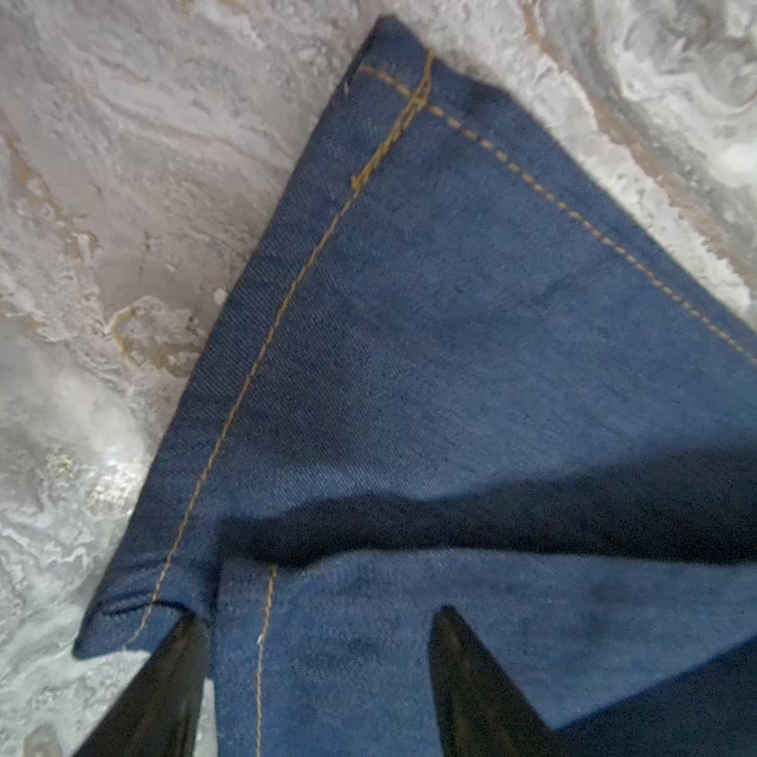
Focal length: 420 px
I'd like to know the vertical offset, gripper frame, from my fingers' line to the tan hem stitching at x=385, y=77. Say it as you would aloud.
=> ten centimetres up
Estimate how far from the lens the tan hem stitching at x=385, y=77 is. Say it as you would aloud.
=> ten centimetres
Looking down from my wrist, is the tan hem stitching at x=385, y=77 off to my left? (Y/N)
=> N
